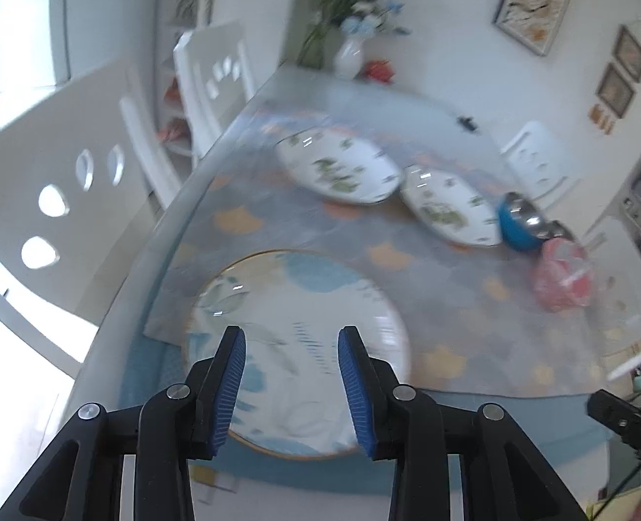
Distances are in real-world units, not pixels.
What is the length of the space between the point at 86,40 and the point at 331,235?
0.932 m

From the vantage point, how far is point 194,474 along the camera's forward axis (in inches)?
7.31

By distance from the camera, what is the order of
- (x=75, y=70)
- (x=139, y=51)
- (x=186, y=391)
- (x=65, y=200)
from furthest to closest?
1. (x=139, y=51)
2. (x=75, y=70)
3. (x=65, y=200)
4. (x=186, y=391)

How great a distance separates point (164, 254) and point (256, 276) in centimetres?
11.0

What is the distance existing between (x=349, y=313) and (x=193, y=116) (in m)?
0.491

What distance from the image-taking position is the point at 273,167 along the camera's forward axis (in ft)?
1.456

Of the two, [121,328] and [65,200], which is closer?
[121,328]

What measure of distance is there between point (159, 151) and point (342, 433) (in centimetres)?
47.0

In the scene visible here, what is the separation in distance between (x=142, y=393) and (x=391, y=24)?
1.185 metres

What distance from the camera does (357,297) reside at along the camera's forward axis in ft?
1.018

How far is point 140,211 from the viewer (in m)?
0.400

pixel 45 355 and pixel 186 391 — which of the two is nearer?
pixel 186 391

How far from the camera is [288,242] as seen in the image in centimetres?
35.7

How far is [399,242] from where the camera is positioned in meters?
0.408

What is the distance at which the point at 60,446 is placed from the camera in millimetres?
43

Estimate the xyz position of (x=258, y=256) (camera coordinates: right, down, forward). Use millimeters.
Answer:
(-61, -4, 297)

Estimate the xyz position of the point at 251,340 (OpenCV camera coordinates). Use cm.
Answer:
(-6.1, 7.3, 26.4)

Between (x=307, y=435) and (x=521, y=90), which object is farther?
(x=521, y=90)

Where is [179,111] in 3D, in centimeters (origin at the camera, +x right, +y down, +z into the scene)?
(-51.5, -56.3, 95.7)

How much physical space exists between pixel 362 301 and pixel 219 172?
27.1 centimetres

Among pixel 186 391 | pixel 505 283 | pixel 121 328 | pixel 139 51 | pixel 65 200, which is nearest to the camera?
pixel 186 391

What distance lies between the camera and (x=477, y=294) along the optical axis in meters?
0.389

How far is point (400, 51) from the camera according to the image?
2.918 ft
